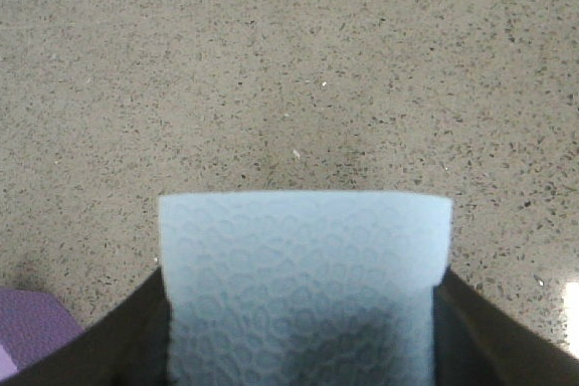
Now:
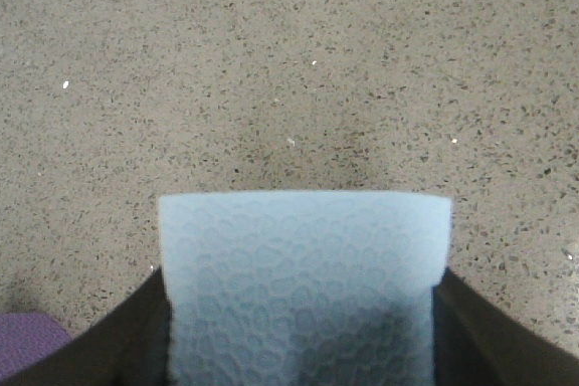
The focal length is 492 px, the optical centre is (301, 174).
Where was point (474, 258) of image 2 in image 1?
hidden
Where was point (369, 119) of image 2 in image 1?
[370, 140]
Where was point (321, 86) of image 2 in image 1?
[328, 106]
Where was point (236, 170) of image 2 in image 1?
[243, 176]
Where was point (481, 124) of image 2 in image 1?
[472, 155]
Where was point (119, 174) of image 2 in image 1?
[132, 169]
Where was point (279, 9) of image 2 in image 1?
[297, 31]
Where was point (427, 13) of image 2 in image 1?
[432, 49]
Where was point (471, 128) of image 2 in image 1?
[463, 158]
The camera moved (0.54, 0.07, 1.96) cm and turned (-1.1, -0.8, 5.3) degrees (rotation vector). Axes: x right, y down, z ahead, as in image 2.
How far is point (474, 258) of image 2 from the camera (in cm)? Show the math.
In image 1: hidden, so can't triangulate
Estimated depth ~ 20.8 cm
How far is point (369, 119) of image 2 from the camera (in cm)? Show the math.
In image 1: (370, 140)
Lens distortion: small
Without the rotation = (370, 140) rotated by (1.1, 0.8, -5.3) degrees = (373, 124)
Disparity in y = 124 - 119 = 5 px, too small to triangulate
Estimated depth ~ 23.8 cm
